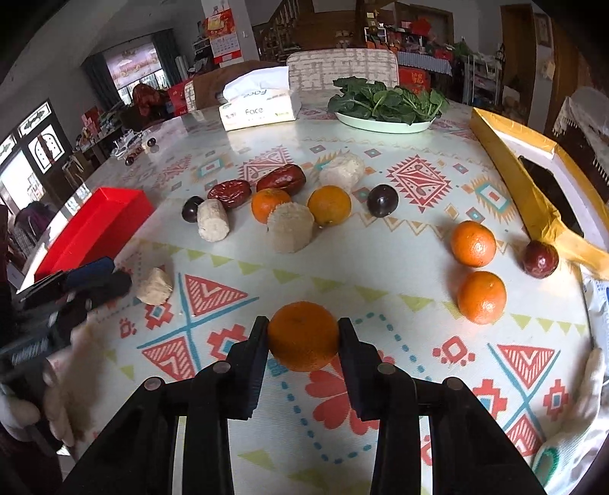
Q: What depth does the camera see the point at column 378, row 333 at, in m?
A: 0.131 meters
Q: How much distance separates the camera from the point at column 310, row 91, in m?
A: 0.506 meters
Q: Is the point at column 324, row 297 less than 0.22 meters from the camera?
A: yep
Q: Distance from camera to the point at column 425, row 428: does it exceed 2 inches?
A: yep
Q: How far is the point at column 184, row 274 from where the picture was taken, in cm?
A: 18.5 centimeters
